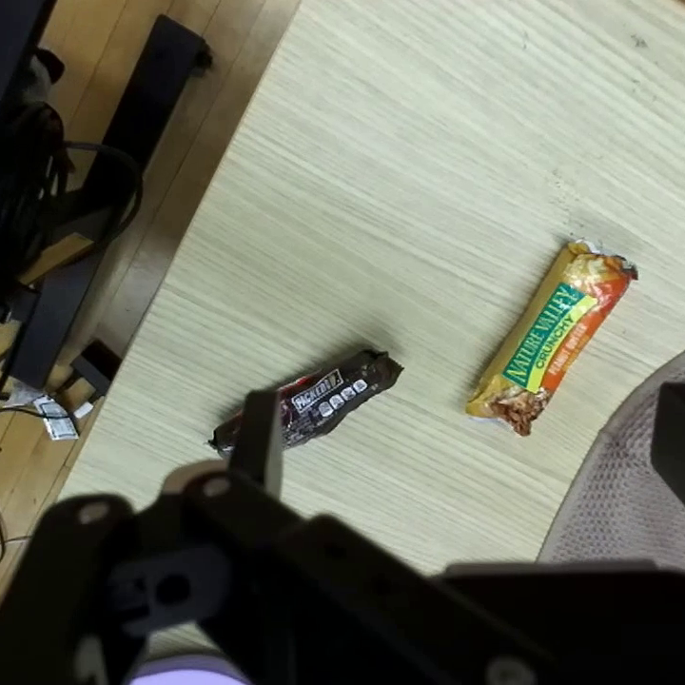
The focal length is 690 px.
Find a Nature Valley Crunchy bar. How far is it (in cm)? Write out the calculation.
Pixel: (551, 338)
Edges: (491, 418), (606, 253)
Size in the image = √((606 − 491)² + (418 − 253)²) = 201 px
Physical size ≈ 12.0 cm
Depth = focal length × physical size / size in the image = 690 × 12.0 / 201 = 41.2 cm
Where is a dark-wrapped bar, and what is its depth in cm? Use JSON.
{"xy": [332, 396], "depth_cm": 41.5}
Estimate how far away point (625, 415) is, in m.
0.45
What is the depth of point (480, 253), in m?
0.42
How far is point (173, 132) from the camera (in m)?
1.12
